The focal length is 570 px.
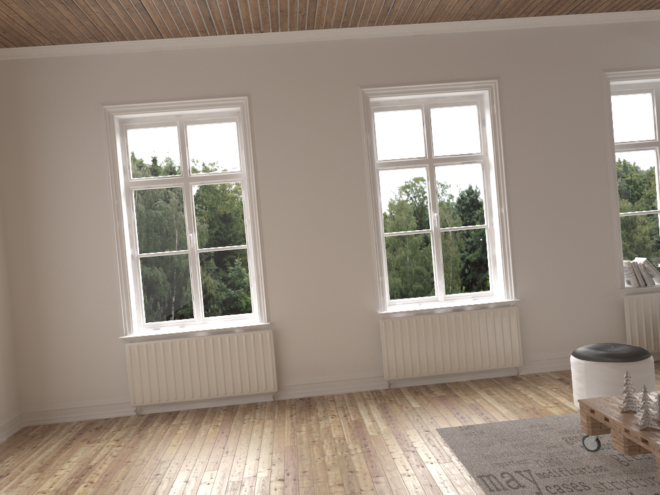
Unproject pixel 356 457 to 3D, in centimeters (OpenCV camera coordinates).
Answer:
(16, 128, 347)

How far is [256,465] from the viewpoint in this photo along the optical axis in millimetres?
3496

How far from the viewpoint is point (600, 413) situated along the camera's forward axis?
3046mm

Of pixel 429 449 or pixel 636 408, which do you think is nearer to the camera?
pixel 636 408

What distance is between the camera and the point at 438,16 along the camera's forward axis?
4.74 metres

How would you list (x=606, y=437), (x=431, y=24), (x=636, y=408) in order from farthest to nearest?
1. (x=431, y=24)
2. (x=606, y=437)
3. (x=636, y=408)

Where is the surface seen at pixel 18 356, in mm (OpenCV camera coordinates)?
(-2580, 904, 4732)

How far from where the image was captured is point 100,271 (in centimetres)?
477

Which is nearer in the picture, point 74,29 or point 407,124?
point 74,29

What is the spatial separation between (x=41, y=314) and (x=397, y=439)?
309cm

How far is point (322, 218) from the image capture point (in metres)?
4.90

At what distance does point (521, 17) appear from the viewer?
4.91 m

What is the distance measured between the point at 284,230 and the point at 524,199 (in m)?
2.12

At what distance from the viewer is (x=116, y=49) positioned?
4.72 meters

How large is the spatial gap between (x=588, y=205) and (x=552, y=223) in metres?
0.36

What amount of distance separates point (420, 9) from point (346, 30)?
65cm

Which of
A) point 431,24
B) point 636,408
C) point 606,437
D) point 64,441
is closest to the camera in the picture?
point 636,408

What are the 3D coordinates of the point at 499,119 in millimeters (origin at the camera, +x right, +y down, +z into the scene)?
(1479, -1118, 4995)

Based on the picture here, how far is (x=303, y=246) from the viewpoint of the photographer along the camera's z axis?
489 centimetres

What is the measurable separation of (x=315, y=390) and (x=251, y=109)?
8.05ft

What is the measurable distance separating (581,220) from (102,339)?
426 centimetres

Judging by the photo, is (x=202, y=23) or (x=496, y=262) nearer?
(x=202, y=23)

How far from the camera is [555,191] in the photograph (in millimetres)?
5041
